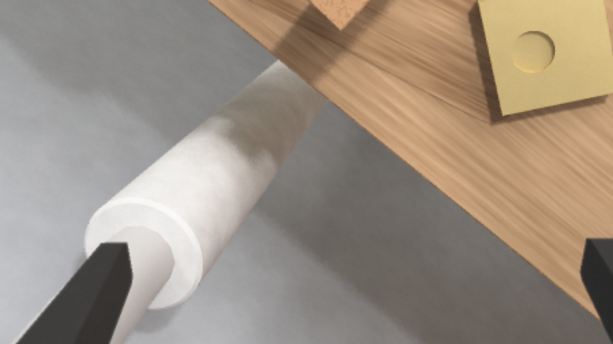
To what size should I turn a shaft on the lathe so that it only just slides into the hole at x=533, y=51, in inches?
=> About 1.0 in
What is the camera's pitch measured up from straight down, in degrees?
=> About 25°
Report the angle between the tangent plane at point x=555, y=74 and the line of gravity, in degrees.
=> About 90°
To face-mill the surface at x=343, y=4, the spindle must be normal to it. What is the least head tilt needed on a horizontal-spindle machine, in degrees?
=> About 90°
